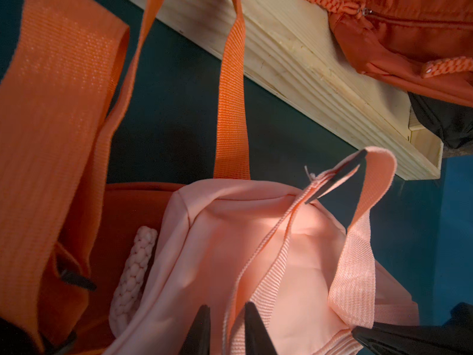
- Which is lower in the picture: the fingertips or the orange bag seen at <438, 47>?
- the fingertips
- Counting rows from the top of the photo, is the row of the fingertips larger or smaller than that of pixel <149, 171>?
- larger
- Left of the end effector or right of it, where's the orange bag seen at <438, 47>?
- right
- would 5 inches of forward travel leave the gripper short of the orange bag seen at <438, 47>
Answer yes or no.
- yes
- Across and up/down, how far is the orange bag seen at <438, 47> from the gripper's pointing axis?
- 8.9 inches to the right, then 4.7 inches up
